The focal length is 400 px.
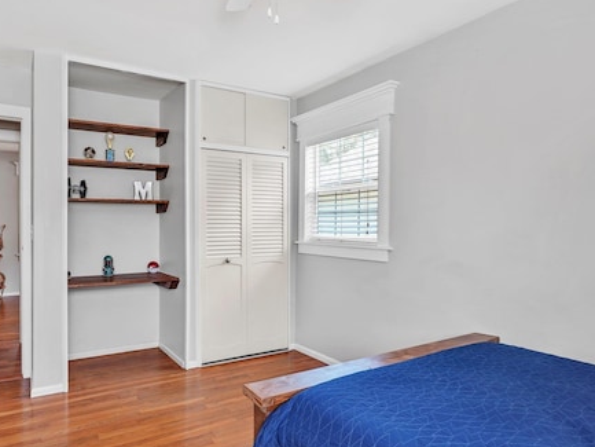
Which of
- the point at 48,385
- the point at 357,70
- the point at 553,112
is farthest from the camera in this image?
the point at 357,70

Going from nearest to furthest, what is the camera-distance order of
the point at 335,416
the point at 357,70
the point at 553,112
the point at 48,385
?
the point at 335,416 → the point at 553,112 → the point at 48,385 → the point at 357,70

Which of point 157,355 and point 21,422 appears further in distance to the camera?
point 157,355

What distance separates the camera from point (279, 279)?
3.75m

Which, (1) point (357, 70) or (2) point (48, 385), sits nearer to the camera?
(2) point (48, 385)

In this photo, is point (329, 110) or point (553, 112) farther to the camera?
point (329, 110)

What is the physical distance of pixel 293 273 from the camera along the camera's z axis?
3.84 m

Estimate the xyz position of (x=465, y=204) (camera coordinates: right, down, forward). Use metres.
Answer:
(0.96, -0.11, 2.52)

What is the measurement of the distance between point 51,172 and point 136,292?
4.73ft

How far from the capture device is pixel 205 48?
271 centimetres

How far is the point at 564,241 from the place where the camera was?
2.12 metres

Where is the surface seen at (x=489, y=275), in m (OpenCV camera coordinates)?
(1.04, 0.29, 2.40)

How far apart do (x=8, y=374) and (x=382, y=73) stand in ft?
12.0

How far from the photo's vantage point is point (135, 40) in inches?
99.9

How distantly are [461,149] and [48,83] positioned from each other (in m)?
2.73

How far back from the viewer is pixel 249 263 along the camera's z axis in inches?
140

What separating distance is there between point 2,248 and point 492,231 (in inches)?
256

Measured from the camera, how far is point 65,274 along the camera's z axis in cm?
271

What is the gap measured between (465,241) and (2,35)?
3099 millimetres

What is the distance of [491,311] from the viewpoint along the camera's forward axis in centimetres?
239

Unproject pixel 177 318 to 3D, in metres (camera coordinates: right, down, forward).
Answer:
(-1.04, 0.83, 3.40)

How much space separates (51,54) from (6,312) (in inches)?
151

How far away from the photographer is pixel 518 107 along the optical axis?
2284 mm
